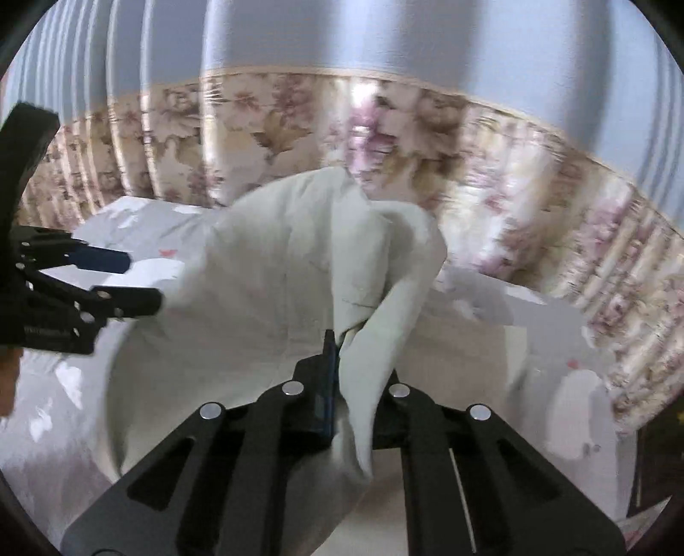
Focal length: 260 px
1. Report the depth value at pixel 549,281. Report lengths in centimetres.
Approximately 40.2 cm.
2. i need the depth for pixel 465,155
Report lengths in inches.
14.6 in, roughly.
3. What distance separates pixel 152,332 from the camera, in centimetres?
The depth is 15.7 cm.
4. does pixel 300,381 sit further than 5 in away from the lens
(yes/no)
No.
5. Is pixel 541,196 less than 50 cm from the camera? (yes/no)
Yes.
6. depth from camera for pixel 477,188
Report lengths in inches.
Depth: 14.9 in.
